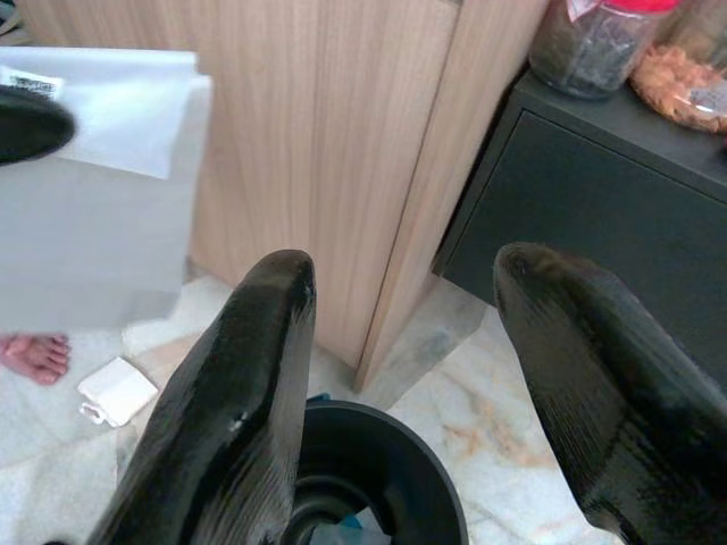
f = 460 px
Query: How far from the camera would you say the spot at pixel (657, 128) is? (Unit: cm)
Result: Its depth is about 46.7 centimetres.
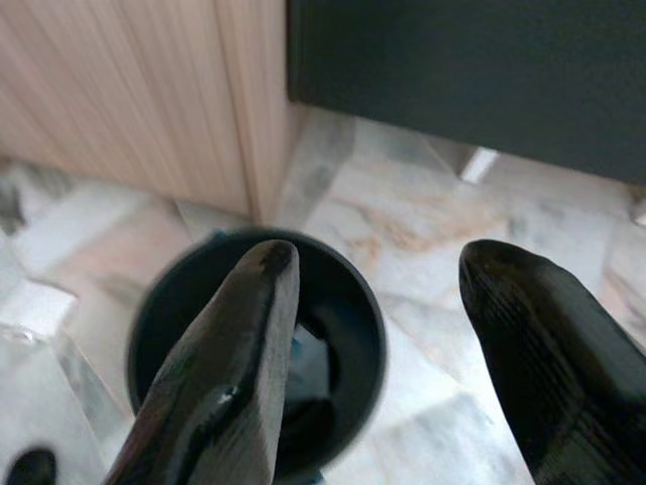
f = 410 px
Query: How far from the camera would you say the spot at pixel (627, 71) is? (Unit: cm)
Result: Its depth is about 48.5 centimetres.
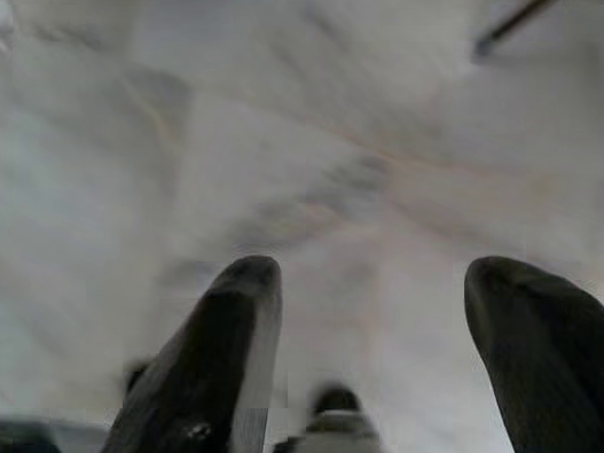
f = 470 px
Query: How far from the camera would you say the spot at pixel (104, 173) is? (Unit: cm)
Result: Its depth is about 77.7 centimetres.
